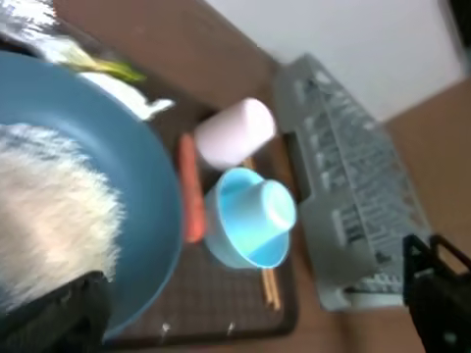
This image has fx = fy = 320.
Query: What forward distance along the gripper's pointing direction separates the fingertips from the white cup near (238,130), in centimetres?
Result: 29.5 cm
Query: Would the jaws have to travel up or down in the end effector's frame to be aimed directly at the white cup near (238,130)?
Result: down
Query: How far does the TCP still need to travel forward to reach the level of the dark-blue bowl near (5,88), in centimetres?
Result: 16.0 cm
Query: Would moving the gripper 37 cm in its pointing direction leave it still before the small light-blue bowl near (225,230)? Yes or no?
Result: no
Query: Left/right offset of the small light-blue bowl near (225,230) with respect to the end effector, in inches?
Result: 1.3 in left
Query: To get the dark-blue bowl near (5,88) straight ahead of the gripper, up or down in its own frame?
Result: up
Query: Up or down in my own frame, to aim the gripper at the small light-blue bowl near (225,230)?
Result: down
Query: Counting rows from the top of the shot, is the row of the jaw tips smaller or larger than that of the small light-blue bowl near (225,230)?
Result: larger
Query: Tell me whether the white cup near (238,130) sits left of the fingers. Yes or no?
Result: yes
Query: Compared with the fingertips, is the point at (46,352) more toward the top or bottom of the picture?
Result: bottom
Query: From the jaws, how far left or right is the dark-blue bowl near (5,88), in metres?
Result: 0.182 m left
